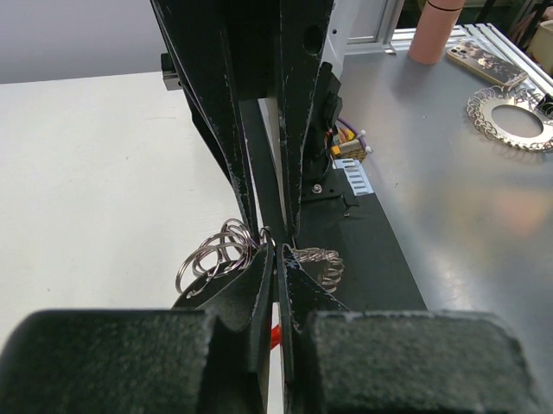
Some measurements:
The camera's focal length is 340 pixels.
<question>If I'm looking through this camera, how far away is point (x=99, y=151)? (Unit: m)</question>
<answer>roughly 0.506 m</answer>
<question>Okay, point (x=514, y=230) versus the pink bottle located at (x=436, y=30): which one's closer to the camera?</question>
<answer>point (x=514, y=230)</answer>
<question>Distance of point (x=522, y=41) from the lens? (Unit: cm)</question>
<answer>roughly 189.2 cm</answer>
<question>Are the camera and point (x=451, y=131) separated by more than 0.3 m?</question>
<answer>yes</answer>
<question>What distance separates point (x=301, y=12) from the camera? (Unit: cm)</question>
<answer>roughly 11.7 cm</answer>
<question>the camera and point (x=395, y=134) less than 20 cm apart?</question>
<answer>no</answer>
